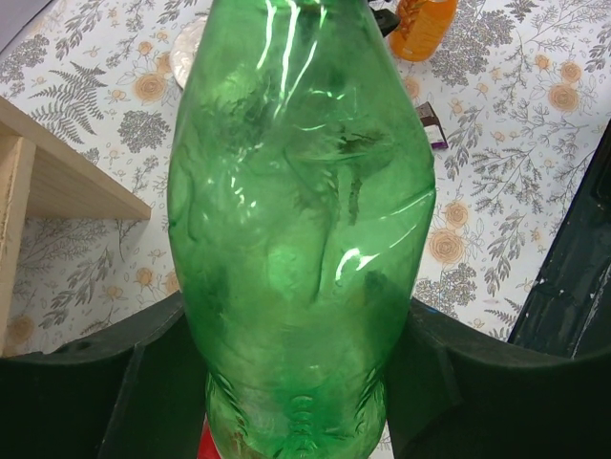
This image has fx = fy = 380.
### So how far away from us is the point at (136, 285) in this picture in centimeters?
The depth is 41.8 cm.

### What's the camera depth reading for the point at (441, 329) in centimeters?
Roughly 8.8 cm.

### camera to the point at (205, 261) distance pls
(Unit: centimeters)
Close to 6.8 cm.

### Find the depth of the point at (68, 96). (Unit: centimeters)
That's 46.5 cm.

